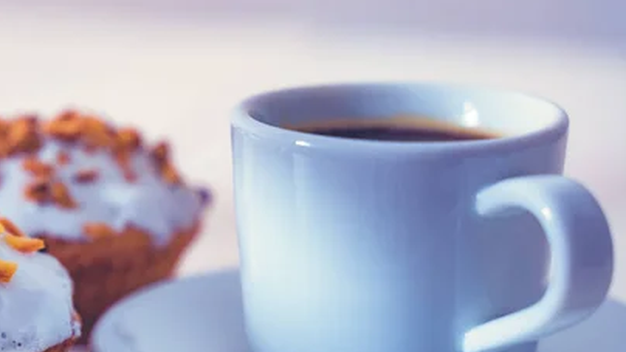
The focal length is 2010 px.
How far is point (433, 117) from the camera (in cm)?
48.3
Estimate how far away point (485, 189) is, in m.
0.423
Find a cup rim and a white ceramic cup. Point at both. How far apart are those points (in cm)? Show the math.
Cup rim: at (398, 146), depth: about 42.1 cm
White ceramic cup: at (409, 248), depth: about 42.6 cm
Gap in the image plane: about 2.2 cm
Depth gap = 42.6 - 42.1 = 0.5 cm
Total distance = sqrt(gap in the image plane^2 + depth gap^2) = sqrt(2.2^2 + 0.5^2) = 2.3 cm
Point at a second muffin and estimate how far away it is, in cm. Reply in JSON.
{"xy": [82, 197], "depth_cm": 52.6}
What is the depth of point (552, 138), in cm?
43.2
